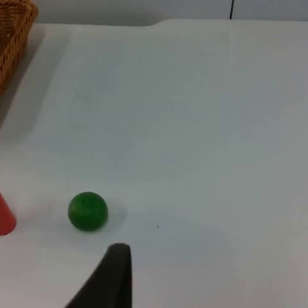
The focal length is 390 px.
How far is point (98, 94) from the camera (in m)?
0.597
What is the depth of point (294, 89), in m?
0.597
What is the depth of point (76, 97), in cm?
59.1
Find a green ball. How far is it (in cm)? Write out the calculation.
Position in the image: (88, 210)
Opposite edges: (67, 211), (108, 211)
Apparent size = 108 - 67 = 41 px
Actual size: about 4.3 cm
Depth = focal length * actual size / apparent size = 390 * 4.3 / 41 = 40.9 cm
